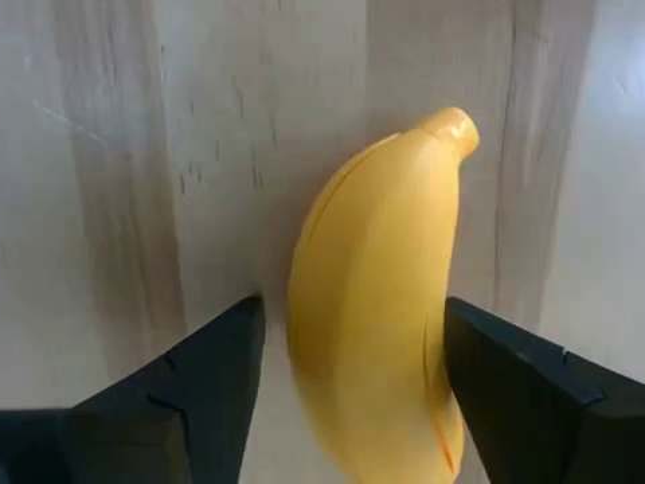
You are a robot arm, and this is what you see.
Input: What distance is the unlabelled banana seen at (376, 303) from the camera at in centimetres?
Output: 8.5
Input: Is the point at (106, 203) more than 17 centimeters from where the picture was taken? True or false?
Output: false
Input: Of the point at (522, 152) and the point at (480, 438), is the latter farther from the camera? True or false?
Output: false
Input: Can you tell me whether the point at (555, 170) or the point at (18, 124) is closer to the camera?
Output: point at (18, 124)
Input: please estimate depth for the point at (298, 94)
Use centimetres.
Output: 9.3
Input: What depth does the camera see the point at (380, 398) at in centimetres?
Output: 9.0
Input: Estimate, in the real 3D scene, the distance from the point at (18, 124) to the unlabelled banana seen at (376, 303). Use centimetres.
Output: 7.7
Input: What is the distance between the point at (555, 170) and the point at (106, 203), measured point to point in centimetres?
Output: 10.8
